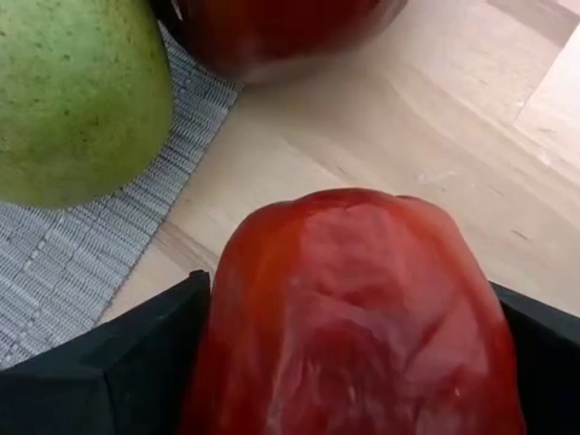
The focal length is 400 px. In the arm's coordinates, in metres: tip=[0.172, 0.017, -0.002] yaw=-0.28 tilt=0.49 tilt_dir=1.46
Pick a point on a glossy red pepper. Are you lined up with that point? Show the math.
Glossy red pepper: at (353, 315)
Going straight down, the gripper lands at: (339, 284)
Error right in the picture: about 0.003 m
Error up in the picture: about -0.003 m
Picture right, in the arm's axes = (cos(yaw), sin(yaw)) = (cos(-0.28), sin(-0.28)) = (0.961, -0.276)
Picture up, in the arm's axes = (-sin(yaw), cos(yaw)) = (0.276, 0.961)
Move = error right * picture right + error up * picture up = 0.003 * (0.961, -0.276) + (-0.003) * (0.276, 0.961) = (0.002, -0.004) m
New position = tip + move = (0.172, 0.017) + (0.002, -0.004) = (0.174, 0.013) m
Length of the move = sqrt(0.002^2 + (-0.004)^2) = 0.004 m
Lined up (within 0.02 m)? 0.004 < 0.02, so yes
